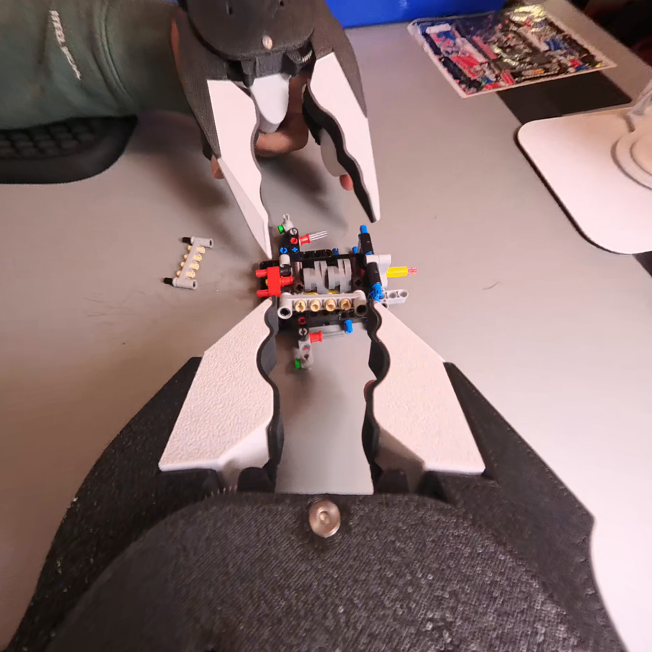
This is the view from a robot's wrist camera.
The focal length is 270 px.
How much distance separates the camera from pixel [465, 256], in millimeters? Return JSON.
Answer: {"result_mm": 223}
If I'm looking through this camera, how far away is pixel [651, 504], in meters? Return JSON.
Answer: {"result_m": 0.156}
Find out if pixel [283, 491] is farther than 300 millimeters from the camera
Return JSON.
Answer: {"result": false}
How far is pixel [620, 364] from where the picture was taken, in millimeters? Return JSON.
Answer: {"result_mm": 187}
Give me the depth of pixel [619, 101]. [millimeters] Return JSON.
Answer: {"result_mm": 300}
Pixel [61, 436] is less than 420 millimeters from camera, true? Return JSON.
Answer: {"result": true}
